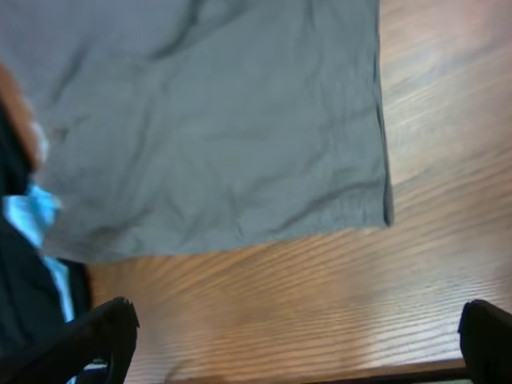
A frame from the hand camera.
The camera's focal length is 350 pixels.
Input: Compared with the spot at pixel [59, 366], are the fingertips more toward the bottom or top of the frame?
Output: The fingertips are nearer the top of the frame than the spot at pixel [59, 366].
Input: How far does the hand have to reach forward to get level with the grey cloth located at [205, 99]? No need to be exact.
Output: 36 cm along the approach axis.
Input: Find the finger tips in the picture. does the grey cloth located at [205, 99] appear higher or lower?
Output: In the picture, the grey cloth located at [205, 99] appears higher than the finger tips.
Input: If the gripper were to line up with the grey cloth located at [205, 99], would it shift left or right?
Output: Left!
